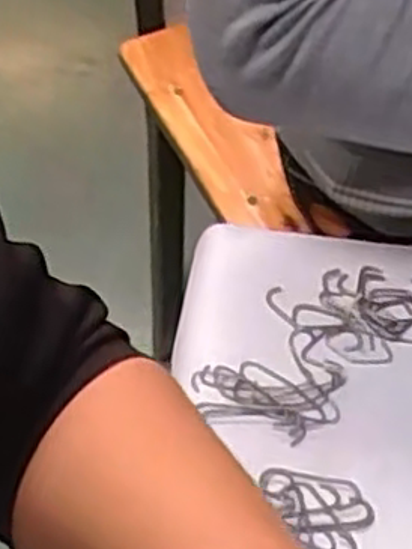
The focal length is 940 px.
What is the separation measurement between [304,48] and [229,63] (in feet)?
0.127

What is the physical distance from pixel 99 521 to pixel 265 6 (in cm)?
21.8

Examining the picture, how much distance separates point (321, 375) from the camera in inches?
17.70

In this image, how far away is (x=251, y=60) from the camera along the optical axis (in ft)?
1.299

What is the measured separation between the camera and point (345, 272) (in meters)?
0.489

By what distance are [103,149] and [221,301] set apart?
1377mm

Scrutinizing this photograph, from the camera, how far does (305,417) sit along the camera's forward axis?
0.438 meters

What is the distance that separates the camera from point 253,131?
78.7 centimetres

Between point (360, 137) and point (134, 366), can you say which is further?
point (360, 137)

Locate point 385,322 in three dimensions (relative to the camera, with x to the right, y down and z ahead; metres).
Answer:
(0.091, 0.024, 0.470)

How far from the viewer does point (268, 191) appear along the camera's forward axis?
2.503 ft

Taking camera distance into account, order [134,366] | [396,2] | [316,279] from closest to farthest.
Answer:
1. [134,366]
2. [396,2]
3. [316,279]

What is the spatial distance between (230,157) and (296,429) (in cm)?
38.9

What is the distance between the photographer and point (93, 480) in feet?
0.875

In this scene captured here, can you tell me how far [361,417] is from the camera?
0.437m

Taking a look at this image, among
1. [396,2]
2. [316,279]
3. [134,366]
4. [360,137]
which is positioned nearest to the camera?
[134,366]

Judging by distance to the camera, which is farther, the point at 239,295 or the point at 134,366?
the point at 239,295

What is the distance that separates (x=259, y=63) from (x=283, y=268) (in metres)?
0.125

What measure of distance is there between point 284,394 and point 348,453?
0.041 metres

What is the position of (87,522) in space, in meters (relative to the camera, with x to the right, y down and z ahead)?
(-0.033, 0.069, 0.263)

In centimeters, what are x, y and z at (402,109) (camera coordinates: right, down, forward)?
(8.1, -6.8, 38.8)

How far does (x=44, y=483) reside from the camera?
0.274 metres
